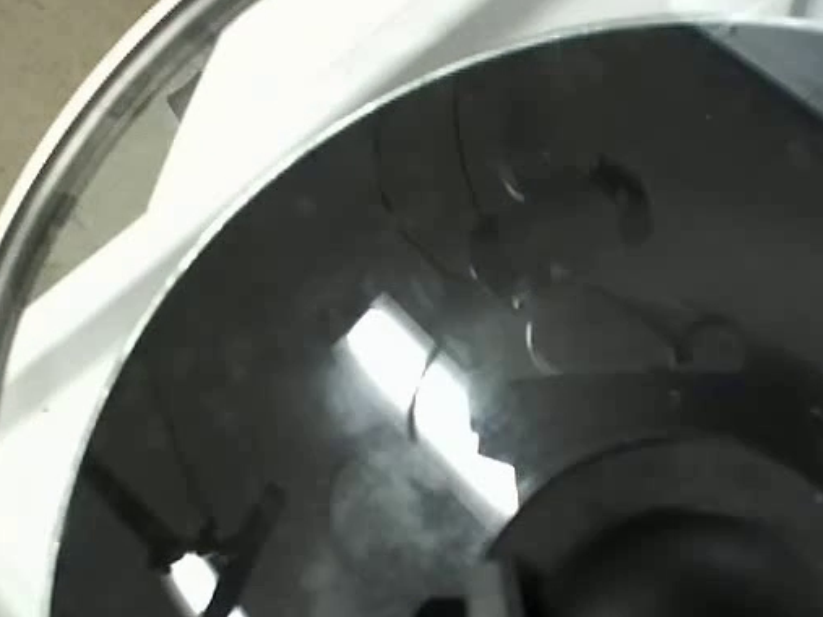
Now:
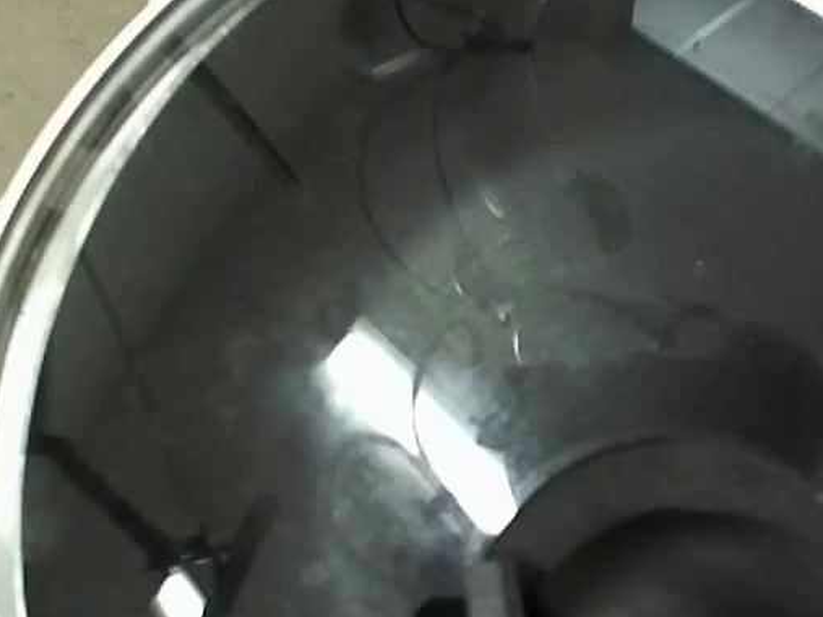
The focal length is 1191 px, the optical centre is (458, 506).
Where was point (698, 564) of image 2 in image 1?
moved
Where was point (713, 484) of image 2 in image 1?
moved
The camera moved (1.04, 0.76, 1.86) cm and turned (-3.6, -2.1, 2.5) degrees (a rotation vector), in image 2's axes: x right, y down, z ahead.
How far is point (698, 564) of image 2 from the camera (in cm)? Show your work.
In image 1: it moved, so can't triangulate
Estimated depth ~ 15.8 cm
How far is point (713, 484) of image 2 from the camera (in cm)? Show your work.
In image 1: it moved, so can't triangulate
Estimated depth ~ 17.3 cm
